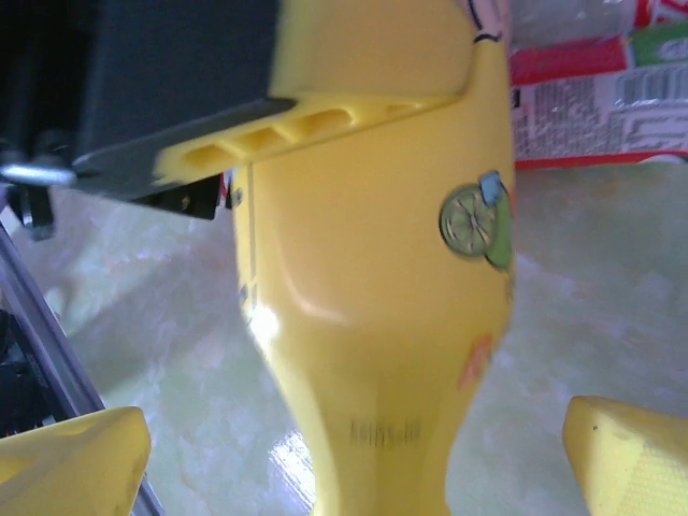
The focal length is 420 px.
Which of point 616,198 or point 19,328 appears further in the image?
point 19,328

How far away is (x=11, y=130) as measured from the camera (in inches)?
3.01

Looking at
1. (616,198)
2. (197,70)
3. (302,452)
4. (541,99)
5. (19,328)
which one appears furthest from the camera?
(19,328)

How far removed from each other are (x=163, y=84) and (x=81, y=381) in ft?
1.18

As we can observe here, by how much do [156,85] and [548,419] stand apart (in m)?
0.21

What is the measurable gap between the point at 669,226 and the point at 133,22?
0.23 metres

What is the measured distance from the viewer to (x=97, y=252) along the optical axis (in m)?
0.39

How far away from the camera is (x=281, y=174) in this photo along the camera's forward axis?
0.281 feet

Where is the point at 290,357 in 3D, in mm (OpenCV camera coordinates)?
(-11, 20, 83)

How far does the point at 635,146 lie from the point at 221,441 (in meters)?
0.28

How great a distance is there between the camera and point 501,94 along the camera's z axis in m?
0.08

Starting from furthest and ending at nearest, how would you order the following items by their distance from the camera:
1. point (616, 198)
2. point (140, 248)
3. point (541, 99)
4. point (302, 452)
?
point (140, 248) > point (302, 452) > point (616, 198) > point (541, 99)

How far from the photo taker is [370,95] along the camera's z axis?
0.07m

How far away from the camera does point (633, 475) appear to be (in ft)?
0.24

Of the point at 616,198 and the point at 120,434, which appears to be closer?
the point at 120,434

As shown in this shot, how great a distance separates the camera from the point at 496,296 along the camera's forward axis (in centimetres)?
8.5

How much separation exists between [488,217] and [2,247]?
57.7cm

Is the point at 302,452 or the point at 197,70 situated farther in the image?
the point at 302,452

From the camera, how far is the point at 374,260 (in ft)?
0.27

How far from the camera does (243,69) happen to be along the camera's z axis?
6.5 cm

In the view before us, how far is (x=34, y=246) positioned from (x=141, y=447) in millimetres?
462

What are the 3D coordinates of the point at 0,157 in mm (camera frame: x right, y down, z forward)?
(-65, -19, 78)

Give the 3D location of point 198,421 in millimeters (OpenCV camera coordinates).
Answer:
(-100, 110, 279)
